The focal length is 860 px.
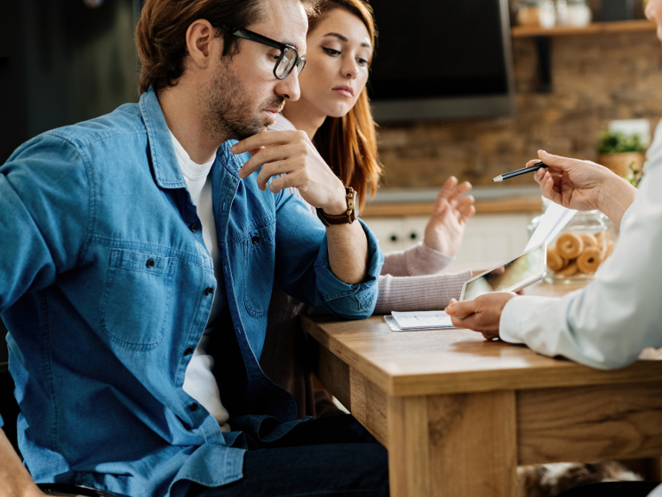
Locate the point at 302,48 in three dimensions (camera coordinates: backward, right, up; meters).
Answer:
(-1.45, -0.05, 0.34)

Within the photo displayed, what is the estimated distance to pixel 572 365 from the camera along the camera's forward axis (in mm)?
1009

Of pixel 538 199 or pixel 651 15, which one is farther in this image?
pixel 538 199

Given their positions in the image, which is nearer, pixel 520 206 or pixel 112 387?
pixel 112 387

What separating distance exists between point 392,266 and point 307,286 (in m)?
0.62

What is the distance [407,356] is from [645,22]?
10.5ft

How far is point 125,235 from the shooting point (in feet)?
4.10

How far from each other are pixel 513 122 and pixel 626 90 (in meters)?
0.55

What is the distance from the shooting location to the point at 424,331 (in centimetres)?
134

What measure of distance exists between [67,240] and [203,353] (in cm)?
35

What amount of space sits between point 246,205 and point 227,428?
378mm

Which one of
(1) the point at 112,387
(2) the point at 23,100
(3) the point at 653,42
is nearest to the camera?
(1) the point at 112,387

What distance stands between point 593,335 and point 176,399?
2.08 ft

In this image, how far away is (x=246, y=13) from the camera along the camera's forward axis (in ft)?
4.59

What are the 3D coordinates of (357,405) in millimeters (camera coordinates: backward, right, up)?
(-1336, 42, -246)

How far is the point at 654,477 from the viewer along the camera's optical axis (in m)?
2.00

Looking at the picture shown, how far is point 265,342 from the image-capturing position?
166 cm

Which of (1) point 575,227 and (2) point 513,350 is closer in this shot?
(2) point 513,350

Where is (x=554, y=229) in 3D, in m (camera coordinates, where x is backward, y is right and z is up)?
(-1.46, 0.38, 0.03)

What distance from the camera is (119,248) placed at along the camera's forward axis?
1.24 m

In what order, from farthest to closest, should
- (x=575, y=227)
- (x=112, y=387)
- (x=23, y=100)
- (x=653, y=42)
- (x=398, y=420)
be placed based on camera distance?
1. (x=653, y=42)
2. (x=23, y=100)
3. (x=575, y=227)
4. (x=112, y=387)
5. (x=398, y=420)

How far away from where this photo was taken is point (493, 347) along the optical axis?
1.16 metres

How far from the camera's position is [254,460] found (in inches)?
49.1
